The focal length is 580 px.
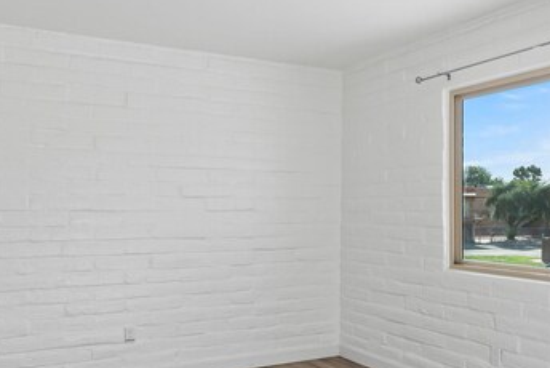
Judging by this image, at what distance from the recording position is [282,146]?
4.71 metres

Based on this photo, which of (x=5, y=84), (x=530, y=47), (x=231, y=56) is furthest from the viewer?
(x=231, y=56)

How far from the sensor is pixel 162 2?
3.34 meters

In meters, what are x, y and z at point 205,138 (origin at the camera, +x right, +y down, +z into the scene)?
(-0.51, -0.34, 4.40)

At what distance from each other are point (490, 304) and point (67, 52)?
10.3 ft

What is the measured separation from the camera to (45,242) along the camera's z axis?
3863 mm

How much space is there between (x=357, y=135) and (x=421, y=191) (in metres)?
0.90

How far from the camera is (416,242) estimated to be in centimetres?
403

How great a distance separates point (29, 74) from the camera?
3863 mm

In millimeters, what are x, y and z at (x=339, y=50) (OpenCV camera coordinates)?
(480, -975, 4293)

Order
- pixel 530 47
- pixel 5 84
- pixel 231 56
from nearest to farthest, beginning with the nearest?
1. pixel 530 47
2. pixel 5 84
3. pixel 231 56

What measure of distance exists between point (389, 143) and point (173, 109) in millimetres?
1612

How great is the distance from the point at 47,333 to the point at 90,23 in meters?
2.01

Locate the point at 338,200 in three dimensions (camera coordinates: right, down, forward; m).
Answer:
(0.54, 0.15, 4.94)

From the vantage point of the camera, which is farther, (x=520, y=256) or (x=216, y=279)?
(x=216, y=279)

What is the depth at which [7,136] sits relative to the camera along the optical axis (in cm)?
379

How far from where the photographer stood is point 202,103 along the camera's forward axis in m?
4.40

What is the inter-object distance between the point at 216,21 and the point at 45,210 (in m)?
1.65

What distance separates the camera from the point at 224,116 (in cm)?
448

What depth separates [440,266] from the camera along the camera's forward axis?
12.5 ft

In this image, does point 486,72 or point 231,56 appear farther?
point 231,56

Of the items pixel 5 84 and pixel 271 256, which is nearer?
pixel 5 84

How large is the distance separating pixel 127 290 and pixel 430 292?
2.09 m
